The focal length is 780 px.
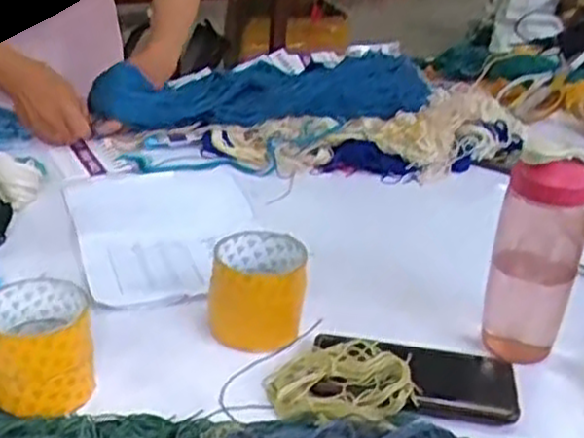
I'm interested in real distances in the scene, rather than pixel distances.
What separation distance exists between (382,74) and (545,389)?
607 mm

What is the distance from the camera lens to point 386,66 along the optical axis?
115.3 cm

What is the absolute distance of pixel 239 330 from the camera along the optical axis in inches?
26.94

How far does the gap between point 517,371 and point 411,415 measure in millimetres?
109

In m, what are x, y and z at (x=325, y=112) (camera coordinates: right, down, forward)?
(0.048, -0.153, 1.118)

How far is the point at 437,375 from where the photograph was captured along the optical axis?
65.5 centimetres

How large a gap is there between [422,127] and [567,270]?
0.448m

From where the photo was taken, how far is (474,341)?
0.721 metres

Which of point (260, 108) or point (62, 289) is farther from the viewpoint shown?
point (260, 108)

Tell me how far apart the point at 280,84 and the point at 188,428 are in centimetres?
71.0

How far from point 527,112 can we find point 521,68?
3.45 inches

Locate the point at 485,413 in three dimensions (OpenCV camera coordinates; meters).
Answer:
(0.150, 0.151, 0.611)

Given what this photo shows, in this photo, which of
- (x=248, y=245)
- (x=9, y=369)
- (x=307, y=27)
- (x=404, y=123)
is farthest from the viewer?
(x=307, y=27)

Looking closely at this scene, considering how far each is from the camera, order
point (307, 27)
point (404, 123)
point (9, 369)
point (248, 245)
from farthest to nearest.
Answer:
point (307, 27)
point (404, 123)
point (248, 245)
point (9, 369)

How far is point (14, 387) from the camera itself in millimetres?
572

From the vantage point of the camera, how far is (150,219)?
0.878 m

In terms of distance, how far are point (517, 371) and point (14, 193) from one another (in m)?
0.587

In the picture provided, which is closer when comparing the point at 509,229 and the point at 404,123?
the point at 509,229

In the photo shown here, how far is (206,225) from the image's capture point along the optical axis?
891 millimetres

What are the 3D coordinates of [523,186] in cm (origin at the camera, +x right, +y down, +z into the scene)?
(18.4, -2.6, 62.8)

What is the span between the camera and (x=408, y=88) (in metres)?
1.126

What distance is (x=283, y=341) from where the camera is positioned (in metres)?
0.688
